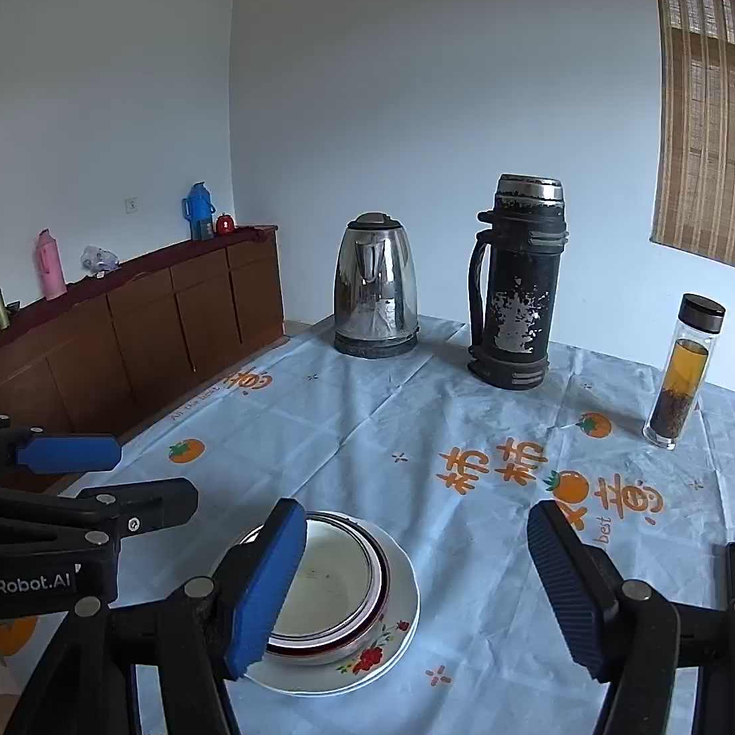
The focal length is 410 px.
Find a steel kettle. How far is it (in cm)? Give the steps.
Location: (375, 295)
Edges: (376, 212), (376, 357)
Size in the image = 357 - 212 = 145 px
Physical size ≈ 25.7 cm
Depth = focal length * physical size / size in the image = 410 * 25.7 / 145 = 72.7 cm
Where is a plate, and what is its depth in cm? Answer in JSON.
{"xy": [341, 675], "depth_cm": 23.9}
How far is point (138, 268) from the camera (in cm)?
174.0
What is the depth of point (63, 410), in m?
1.430
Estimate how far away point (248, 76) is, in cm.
191.8
